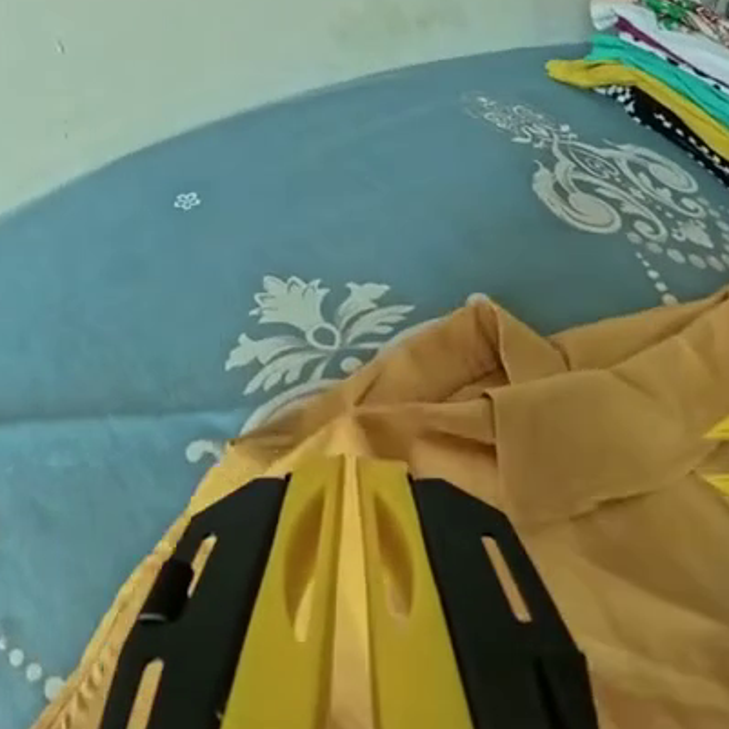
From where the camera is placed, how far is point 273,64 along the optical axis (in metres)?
0.671

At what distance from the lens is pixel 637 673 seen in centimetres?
25.4

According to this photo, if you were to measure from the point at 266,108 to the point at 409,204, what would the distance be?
0.953 ft

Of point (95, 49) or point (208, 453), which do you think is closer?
point (208, 453)

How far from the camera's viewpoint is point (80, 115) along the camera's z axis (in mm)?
558

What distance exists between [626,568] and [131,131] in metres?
0.719

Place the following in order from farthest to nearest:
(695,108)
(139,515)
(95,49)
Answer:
(695,108), (95,49), (139,515)

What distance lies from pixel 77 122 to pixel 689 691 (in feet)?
2.725

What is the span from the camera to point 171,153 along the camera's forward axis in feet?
1.984

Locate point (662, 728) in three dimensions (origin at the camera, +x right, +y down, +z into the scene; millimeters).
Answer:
(191, 211, 229)

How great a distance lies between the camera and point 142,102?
598 mm

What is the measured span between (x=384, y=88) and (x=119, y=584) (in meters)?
0.732

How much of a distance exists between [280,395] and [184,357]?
0.094m

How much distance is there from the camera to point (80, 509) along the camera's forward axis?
0.333m

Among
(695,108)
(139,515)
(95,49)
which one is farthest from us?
(695,108)

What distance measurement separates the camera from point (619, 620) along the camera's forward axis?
10.73 inches

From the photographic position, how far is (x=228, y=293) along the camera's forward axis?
46.0cm

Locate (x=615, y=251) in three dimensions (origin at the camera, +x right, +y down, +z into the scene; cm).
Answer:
(27.1, -13.3, 52.7)

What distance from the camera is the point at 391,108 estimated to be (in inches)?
26.93

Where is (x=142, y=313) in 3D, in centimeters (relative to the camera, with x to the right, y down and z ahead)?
(-20.0, -5.3, 44.5)

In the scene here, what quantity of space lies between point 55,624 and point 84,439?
0.148 meters

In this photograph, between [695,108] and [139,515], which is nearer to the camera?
[139,515]

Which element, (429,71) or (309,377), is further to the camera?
(429,71)
